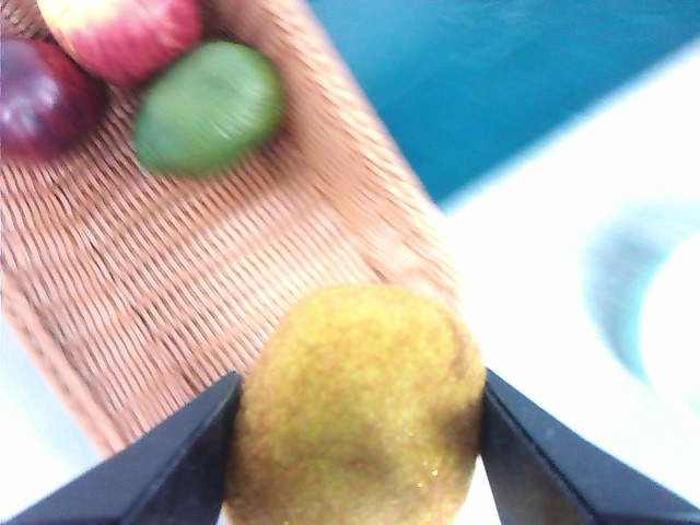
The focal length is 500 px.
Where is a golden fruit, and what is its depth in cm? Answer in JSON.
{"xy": [357, 411], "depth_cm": 9.2}
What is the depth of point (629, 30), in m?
0.318
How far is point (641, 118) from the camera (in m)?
0.319
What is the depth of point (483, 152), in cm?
31.1
